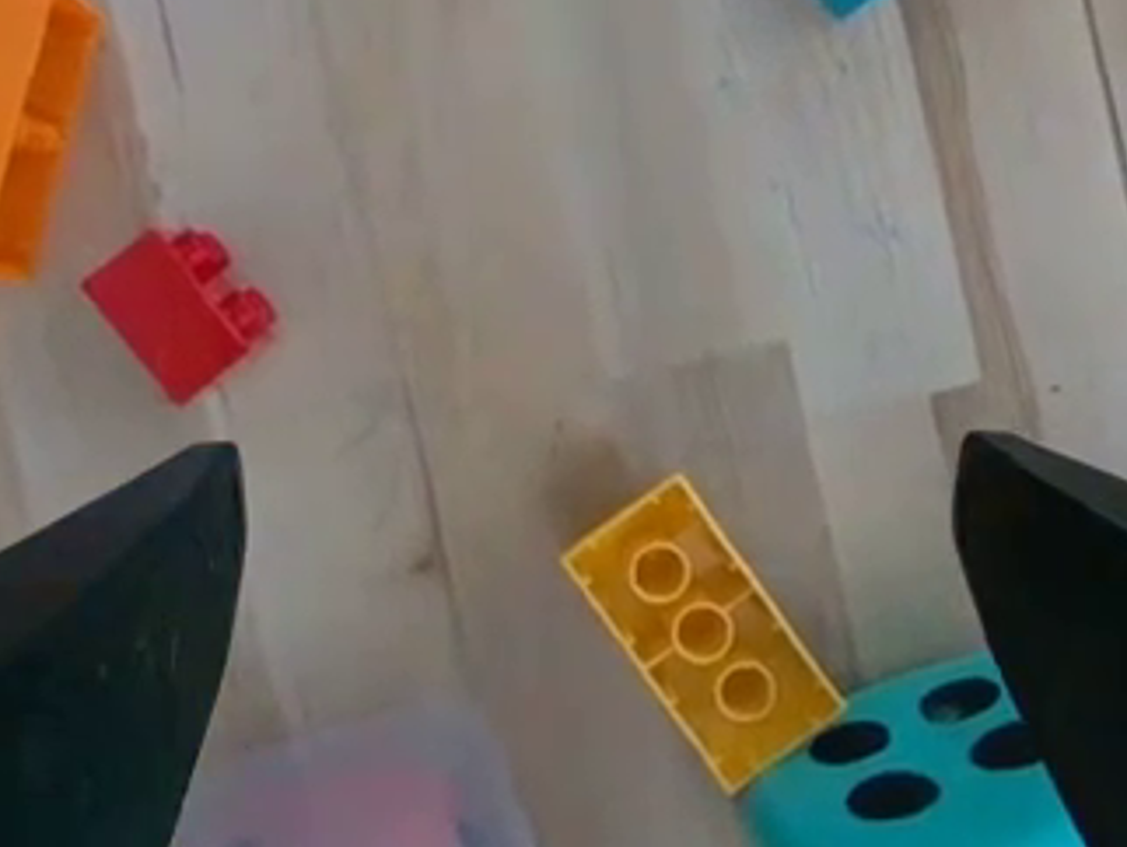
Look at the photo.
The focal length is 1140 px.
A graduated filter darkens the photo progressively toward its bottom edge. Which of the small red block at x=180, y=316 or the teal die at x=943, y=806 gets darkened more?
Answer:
the teal die
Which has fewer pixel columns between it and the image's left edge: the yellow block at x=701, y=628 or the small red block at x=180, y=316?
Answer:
the small red block
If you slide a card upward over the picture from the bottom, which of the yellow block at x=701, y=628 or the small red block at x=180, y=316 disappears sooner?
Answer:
the yellow block
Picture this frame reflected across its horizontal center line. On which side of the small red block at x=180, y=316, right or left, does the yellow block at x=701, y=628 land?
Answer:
right
